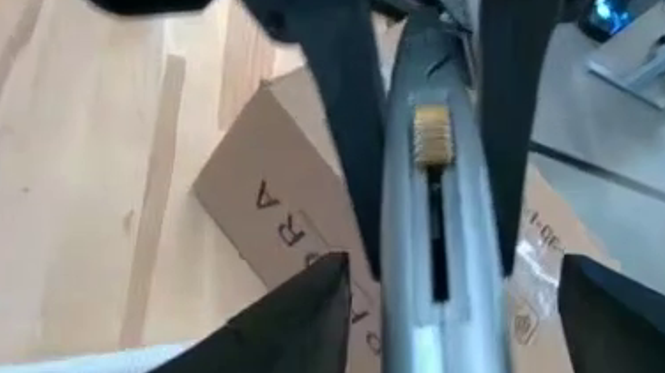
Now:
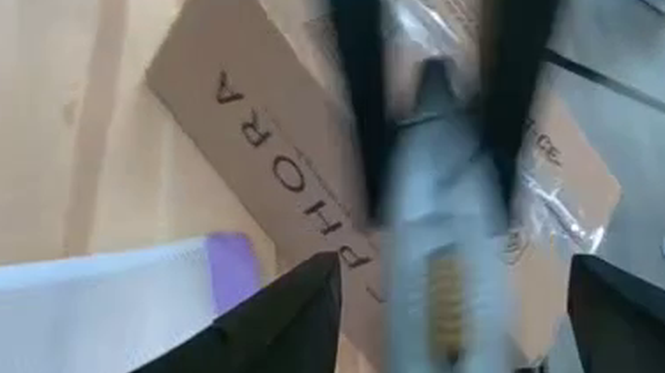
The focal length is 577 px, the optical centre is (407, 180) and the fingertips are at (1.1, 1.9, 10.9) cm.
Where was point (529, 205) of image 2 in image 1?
[536, 287]
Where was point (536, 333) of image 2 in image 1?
out of view
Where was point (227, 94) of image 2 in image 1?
[266, 200]
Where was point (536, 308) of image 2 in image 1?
out of view
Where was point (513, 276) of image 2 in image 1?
[524, 355]
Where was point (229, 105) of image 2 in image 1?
[267, 209]
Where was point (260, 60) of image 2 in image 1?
[297, 171]
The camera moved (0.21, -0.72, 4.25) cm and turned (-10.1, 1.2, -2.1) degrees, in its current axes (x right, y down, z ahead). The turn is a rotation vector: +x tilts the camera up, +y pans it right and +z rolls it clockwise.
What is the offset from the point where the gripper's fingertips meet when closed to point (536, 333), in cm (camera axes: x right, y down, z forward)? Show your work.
Same point in image 1: out of view, so can't triangulate
Depth ≈ 29.9 cm
Right of the camera = (x - centre x) × depth / focal length = (536 - 407) × 29.9 / 577 = 6.7 cm
Down from the camera = (y - centre y) × depth / focal length = (333 - 180) × 29.9 / 577 = 7.9 cm
Offset = (right, down, depth) - fingertips = (6.7, 7.9, 29.9) - (1.1, 1.9, 10.9) = (5.6, 6.0, 19.0) cm
Between the fingers? no
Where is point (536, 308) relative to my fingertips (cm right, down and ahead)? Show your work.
Same point in image 1: out of view, so can't triangulate
Depth ≈ 30.5 cm
Right of the camera = (x - centre x) × depth / focal length = (536 - 407) × 30.5 / 577 = 6.8 cm
Down from the camera = (y - centre y) × depth / focal length = (308 - 180) × 30.5 / 577 = 6.8 cm
Offset = (right, down, depth) - fingertips = (6.8, 6.8, 30.5) - (1.1, 1.9, 10.9) = (5.7, 4.9, 19.6) cm
Between the fingers? no
